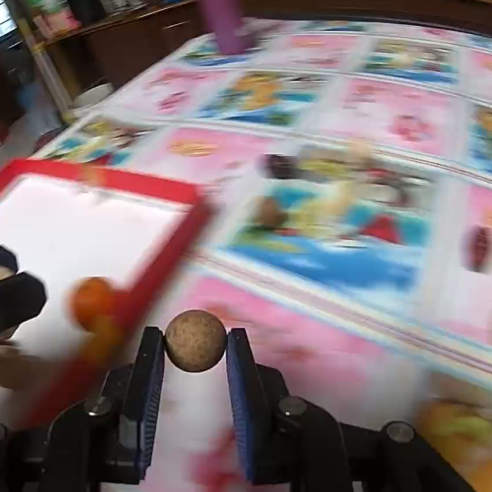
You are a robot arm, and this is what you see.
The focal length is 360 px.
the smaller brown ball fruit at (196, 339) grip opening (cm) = 2.1
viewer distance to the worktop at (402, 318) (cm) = 16.7
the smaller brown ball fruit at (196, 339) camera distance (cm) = 11.4
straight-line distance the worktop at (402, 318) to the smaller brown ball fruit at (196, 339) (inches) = 4.9
